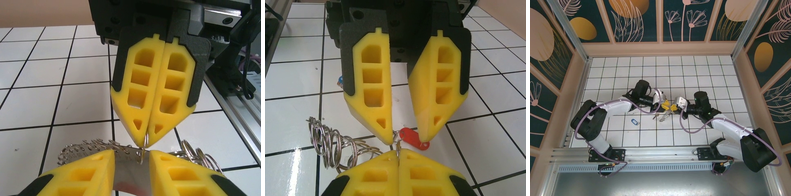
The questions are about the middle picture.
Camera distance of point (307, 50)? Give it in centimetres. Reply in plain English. 36.1 cm, roughly.
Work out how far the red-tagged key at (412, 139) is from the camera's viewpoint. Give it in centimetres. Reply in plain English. Around 24.4 cm.
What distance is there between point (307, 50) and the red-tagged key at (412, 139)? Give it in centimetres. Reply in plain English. Roughly 30.6 cm in a straight line.
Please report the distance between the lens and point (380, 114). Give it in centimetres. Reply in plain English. I'd estimate 8.8 cm.
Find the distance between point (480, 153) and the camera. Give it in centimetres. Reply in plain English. About 24.5 cm.
